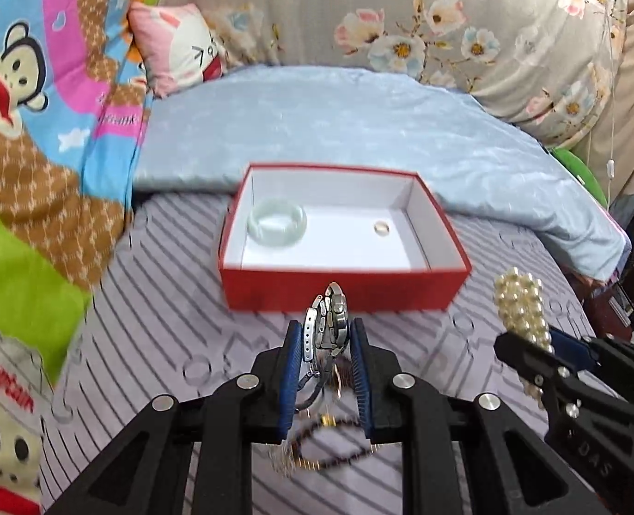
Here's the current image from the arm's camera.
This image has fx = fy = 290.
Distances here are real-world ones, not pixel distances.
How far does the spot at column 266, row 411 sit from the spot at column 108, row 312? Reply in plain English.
The real-world distance between the spot at column 108, row 312 and the spot at column 266, row 411 is approximately 264 millimeters.
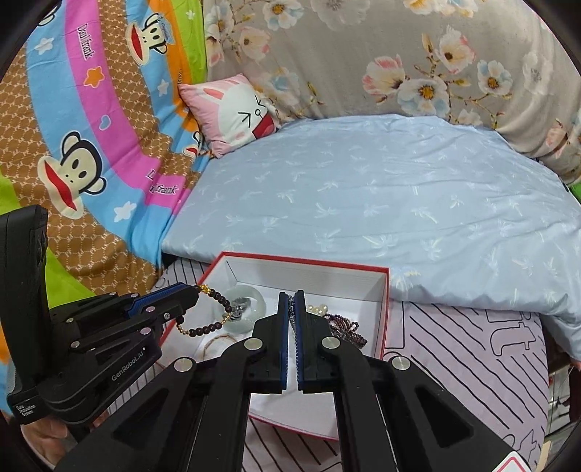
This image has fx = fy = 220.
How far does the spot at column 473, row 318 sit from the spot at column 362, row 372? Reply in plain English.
The real-world distance between the spot at column 362, row 372 and the spot at column 473, row 318 is approximately 263 millimeters.
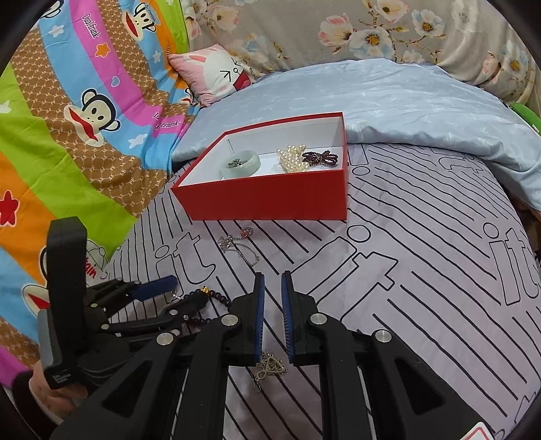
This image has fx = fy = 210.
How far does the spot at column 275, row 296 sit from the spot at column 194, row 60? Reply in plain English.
The real-world distance between the spot at column 194, row 60 and the spot at column 275, row 296 is approximately 1029 millimeters.
